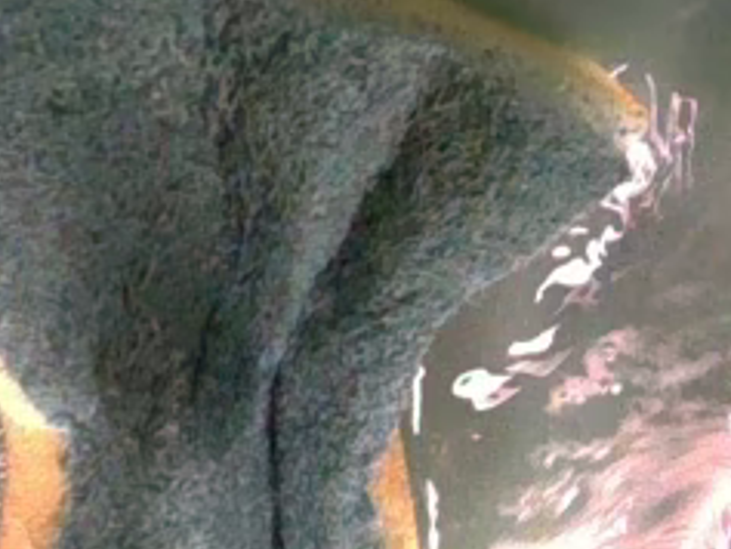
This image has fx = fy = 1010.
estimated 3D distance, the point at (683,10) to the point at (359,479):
6.5 cm.
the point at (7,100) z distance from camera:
9.0 cm.
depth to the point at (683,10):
12.0 cm.
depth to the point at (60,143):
9.1 cm.
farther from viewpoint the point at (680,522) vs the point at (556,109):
The point at (680,522).
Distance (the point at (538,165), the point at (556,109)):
0.6 cm.
